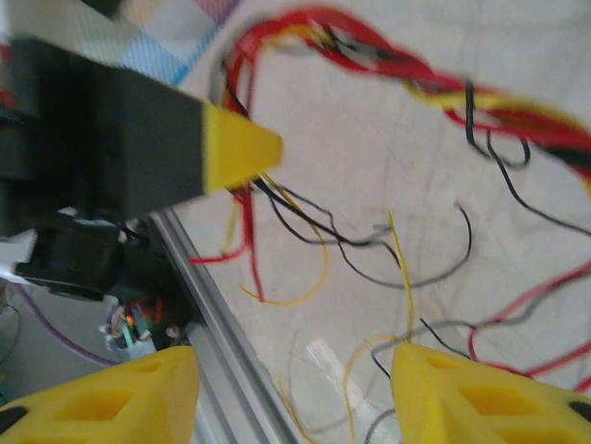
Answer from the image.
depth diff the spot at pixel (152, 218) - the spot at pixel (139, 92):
37.4 cm
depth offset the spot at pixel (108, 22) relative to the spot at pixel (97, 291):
18.1 cm
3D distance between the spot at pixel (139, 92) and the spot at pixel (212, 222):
32.2 cm
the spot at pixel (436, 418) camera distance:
6.6 cm
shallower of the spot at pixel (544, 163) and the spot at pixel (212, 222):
the spot at pixel (544, 163)
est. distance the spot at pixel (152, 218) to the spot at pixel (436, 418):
49.8 cm
